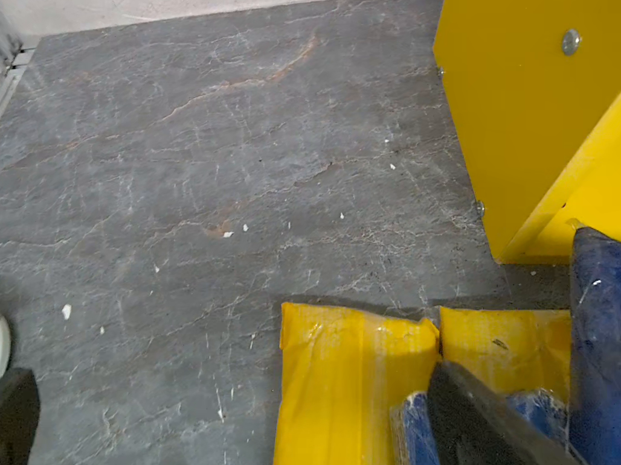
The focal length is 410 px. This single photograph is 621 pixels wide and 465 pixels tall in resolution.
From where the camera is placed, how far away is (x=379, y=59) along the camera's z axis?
1.265ft

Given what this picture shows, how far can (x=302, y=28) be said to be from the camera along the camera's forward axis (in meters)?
0.412

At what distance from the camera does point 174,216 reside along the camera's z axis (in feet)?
1.037

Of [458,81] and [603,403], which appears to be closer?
[603,403]

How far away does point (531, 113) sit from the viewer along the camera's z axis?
0.232 meters

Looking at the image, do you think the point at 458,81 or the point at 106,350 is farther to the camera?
the point at 458,81

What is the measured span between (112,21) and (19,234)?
0.294 metres

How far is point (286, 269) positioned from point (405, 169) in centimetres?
12.0

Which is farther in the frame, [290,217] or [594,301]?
[290,217]

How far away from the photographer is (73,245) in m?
0.306

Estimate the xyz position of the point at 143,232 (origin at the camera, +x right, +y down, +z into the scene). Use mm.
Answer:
(-134, 0, 310)

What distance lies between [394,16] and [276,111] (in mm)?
164

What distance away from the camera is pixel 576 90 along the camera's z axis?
0.194 meters

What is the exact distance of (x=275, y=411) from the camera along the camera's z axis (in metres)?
0.258

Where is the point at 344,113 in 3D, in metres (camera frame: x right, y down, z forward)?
(0.028, -0.099, 0.358)

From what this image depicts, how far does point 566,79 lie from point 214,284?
0.228 metres

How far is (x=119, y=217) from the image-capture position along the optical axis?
12.45 inches

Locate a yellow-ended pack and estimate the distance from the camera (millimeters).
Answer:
(339, 385), 240 millimeters
